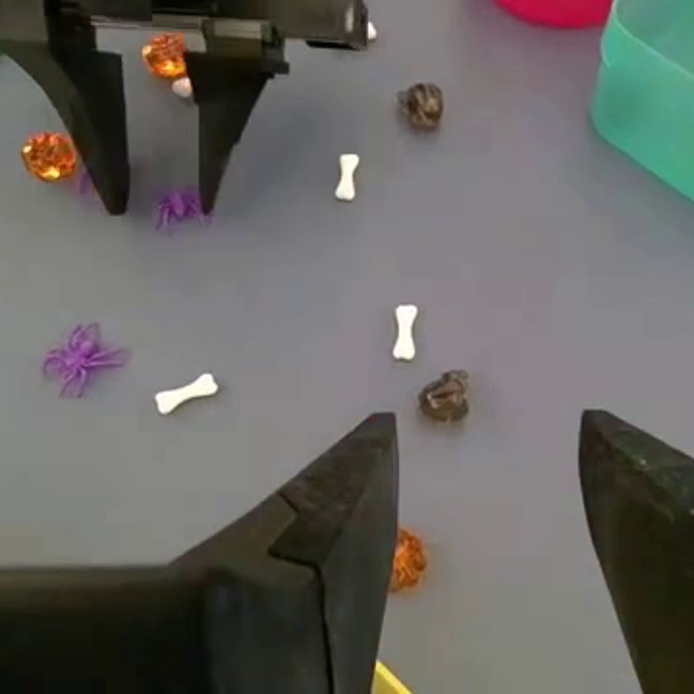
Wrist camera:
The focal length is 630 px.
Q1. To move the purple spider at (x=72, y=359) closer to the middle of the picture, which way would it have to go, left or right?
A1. Right

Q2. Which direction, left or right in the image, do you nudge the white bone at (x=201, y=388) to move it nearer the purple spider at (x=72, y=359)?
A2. Left

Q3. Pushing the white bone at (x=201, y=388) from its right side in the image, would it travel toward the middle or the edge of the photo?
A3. The edge

